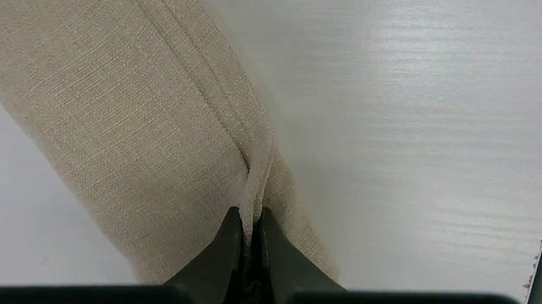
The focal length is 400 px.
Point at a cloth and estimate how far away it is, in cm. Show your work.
Location: (92, 43)
Opposite edges: (51, 164), (218, 33)
Size in pixels = √((218 − 51)² + (164 − 33)²) = 212 px
Physical size ≈ 8.2 cm
Distance from the camera = focal length × physical size / size in pixels = 400 × 8.2 / 212 = 15.5 cm
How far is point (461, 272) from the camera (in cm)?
16.5
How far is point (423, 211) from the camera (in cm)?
16.1
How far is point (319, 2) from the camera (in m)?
0.15
